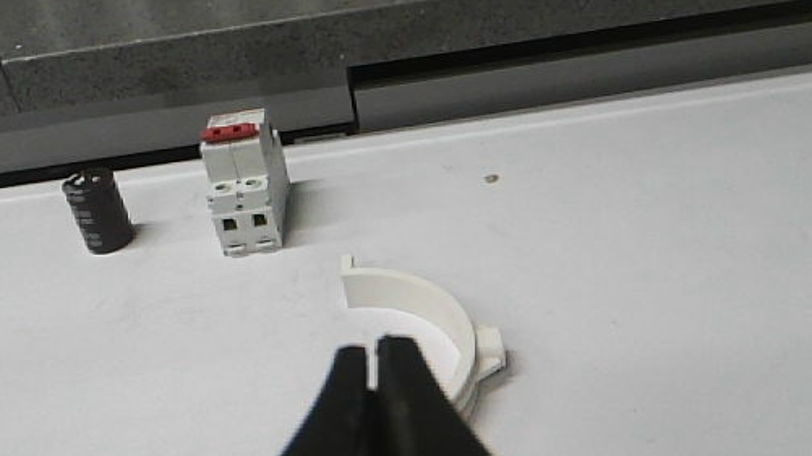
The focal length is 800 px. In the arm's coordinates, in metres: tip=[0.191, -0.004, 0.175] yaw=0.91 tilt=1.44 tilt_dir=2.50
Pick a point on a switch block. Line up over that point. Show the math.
Switch block: pixel (243, 185)
Spot straight below the gripper: below the image
Gap right in the image: about -0.098 m
Gap up in the image: about 0.312 m
Image right, in the arm's axes = (cos(yaw), sin(yaw)) = (cos(0.91), sin(0.91)) = (0.614, 0.790)
Image up, in the arm's axes = (-sin(yaw), cos(yaw)) = (-0.790, 0.614)
Move = gap right * image right + gap up * image up = -0.098 * (0.614, 0.790) + 0.312 * (-0.790, 0.614) = (-0.307, 0.114) m
Goal = tip + move = (0.191, -0.004) + (-0.307, 0.114) = (-0.116, 0.110) m
Length of the move = sqrt((-0.307)^2 + 0.114^2) = 0.327 m
Already lined up (within 0.02 m)? 0.327 >= 0.02, so no
